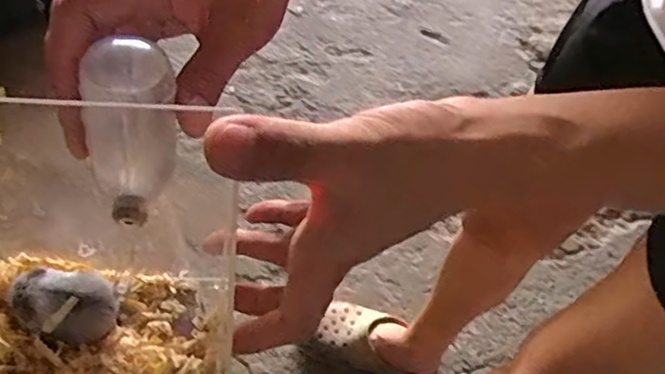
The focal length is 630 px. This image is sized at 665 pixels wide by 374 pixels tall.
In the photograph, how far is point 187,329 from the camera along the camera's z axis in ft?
1.074

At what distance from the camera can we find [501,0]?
66.52 inches

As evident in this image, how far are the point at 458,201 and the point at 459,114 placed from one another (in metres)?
0.040

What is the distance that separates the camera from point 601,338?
583 millimetres

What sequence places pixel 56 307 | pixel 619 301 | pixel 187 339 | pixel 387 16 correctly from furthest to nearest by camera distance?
pixel 387 16, pixel 619 301, pixel 187 339, pixel 56 307

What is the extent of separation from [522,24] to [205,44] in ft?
4.864

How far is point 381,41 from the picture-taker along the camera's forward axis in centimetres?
153.2

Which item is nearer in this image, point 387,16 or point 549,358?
point 549,358

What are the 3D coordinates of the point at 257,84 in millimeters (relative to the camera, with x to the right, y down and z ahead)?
(-165, -224, 1376)

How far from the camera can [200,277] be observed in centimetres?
34.3

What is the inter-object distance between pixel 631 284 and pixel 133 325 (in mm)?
444

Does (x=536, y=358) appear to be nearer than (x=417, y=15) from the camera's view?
Yes

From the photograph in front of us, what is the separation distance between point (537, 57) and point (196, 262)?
1.380 metres

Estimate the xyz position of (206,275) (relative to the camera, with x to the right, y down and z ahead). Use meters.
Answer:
(-0.071, 0.049, 0.344)

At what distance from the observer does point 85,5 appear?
0.257 metres

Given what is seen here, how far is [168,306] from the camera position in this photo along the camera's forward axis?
33.1 centimetres

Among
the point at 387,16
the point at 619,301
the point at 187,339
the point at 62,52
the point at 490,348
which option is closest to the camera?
the point at 62,52

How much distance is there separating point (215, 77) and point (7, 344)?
164mm

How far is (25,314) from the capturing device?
0.286 meters

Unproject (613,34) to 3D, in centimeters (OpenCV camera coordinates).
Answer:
(21.2, -11.6, 51.4)

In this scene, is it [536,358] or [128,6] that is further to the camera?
[536,358]

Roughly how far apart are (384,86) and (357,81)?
0.204 feet

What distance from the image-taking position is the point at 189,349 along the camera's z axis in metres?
0.320
